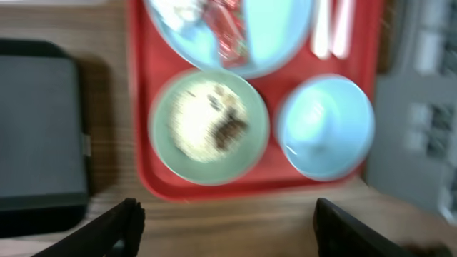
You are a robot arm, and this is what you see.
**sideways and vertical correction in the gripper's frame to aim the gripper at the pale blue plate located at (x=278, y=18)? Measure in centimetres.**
6.0 centimetres right / 6.9 centimetres up

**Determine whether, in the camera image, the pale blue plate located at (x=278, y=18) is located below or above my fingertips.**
above

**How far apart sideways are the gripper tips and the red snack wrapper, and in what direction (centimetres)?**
0.6 centimetres left

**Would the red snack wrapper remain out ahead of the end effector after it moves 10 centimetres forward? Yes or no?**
yes

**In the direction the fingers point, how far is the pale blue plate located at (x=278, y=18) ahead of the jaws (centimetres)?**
~23.7 centimetres

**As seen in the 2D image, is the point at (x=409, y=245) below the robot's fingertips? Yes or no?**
yes

